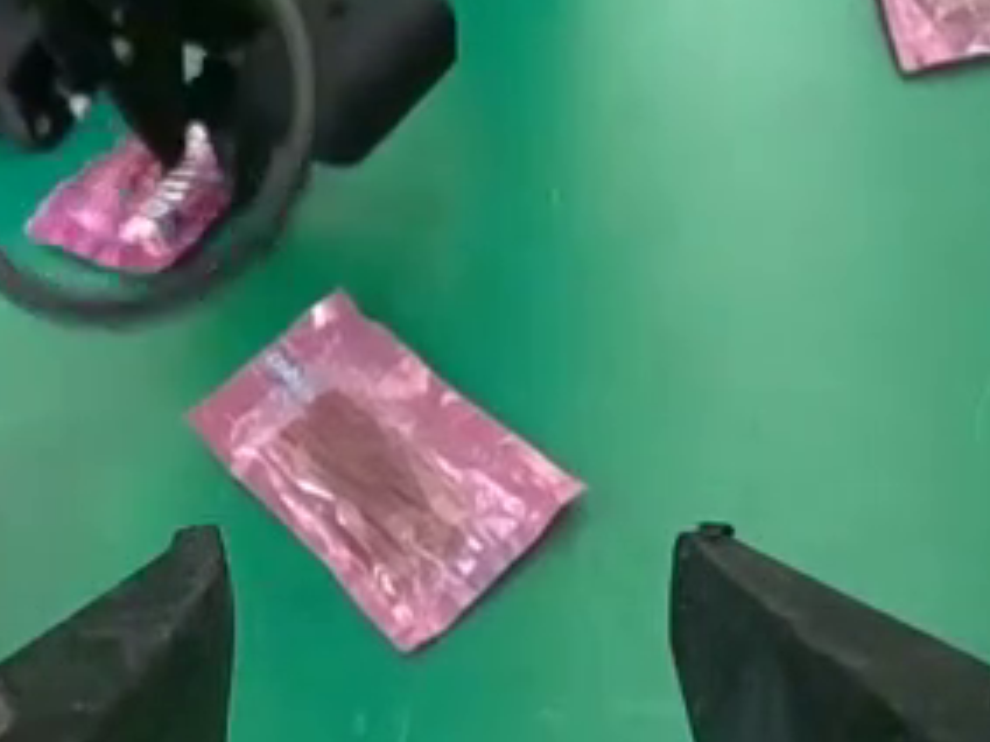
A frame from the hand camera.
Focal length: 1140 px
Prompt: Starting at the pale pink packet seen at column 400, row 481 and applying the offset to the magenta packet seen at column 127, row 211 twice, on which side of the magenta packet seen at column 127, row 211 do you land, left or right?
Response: left

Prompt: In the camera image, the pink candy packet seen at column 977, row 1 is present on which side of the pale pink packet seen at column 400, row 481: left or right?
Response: right

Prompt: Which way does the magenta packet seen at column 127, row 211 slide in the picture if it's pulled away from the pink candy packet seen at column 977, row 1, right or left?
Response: left

